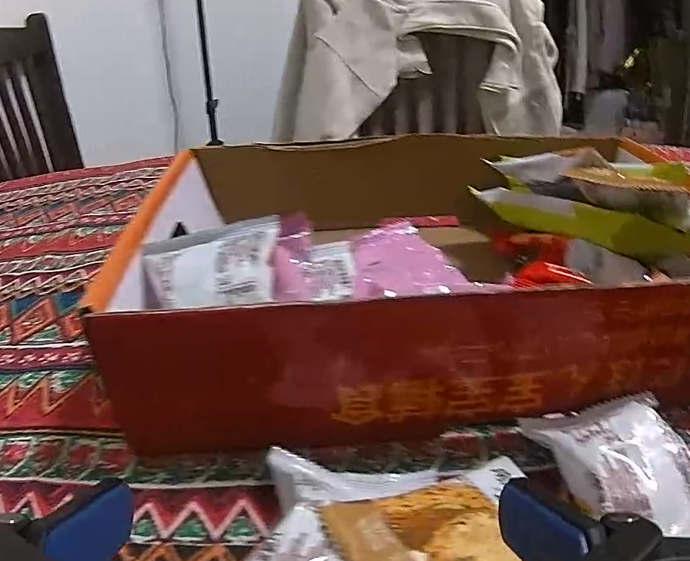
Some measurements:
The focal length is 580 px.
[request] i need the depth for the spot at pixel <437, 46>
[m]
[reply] 1.110m.
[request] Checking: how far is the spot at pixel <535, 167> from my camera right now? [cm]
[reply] Maybe 30.6cm.
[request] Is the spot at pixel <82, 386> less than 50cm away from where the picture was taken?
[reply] yes
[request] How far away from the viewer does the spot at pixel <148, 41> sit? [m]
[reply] Estimated at 1.514m.
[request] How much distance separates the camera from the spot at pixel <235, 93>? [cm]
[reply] That's 175.3cm.
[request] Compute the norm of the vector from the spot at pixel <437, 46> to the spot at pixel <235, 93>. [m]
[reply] 0.844m or so.
